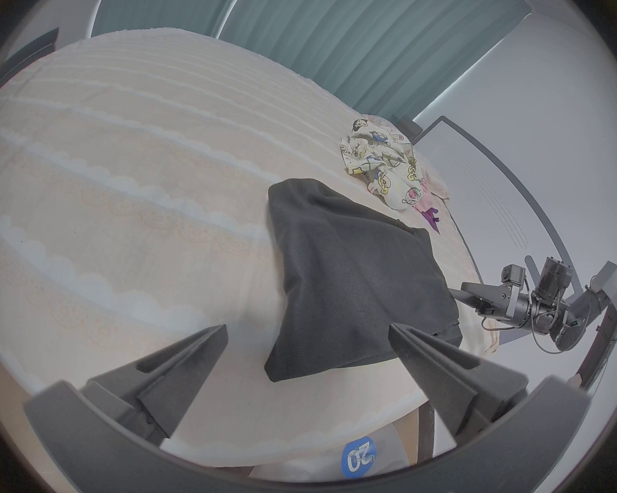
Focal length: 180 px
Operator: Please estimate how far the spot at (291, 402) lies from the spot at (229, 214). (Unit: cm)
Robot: About 14.2 centimetres
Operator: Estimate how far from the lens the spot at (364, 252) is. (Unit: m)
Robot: About 0.162 metres
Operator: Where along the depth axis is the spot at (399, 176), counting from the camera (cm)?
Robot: About 32.5 centimetres
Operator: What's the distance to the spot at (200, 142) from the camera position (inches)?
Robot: About 5.8 inches
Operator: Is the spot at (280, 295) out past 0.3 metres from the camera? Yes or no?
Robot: No
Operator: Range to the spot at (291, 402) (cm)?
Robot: About 8.9 centimetres
